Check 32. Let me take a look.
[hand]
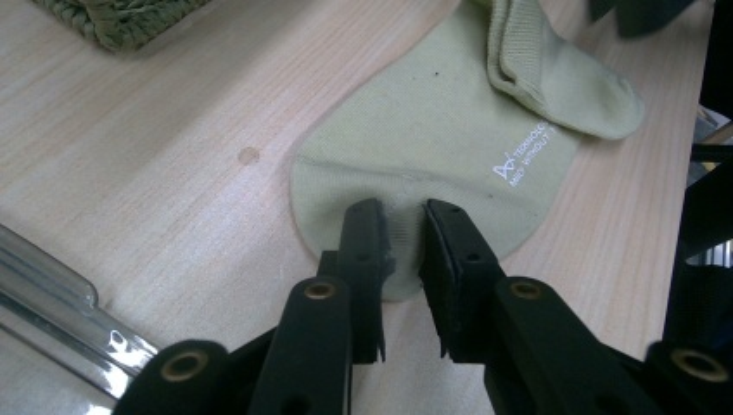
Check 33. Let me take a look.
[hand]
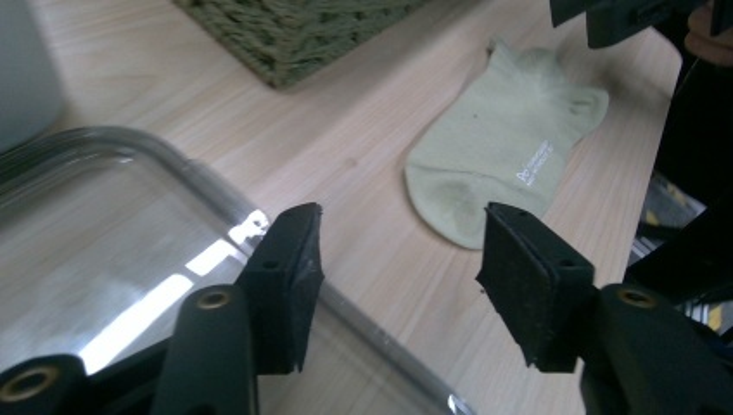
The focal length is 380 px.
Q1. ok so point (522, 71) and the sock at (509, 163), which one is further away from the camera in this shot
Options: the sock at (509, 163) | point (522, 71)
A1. point (522, 71)

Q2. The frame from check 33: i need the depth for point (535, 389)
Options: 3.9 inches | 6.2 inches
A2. 6.2 inches

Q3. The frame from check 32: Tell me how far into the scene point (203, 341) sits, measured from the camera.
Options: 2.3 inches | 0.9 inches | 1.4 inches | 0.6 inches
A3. 2.3 inches

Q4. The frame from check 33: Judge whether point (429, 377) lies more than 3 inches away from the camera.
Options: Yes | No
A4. Yes

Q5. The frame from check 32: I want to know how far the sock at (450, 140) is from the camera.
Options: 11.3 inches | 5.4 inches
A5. 5.4 inches

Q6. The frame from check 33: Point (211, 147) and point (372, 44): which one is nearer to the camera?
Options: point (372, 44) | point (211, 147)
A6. point (211, 147)

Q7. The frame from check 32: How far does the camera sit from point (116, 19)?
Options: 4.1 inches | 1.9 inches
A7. 4.1 inches

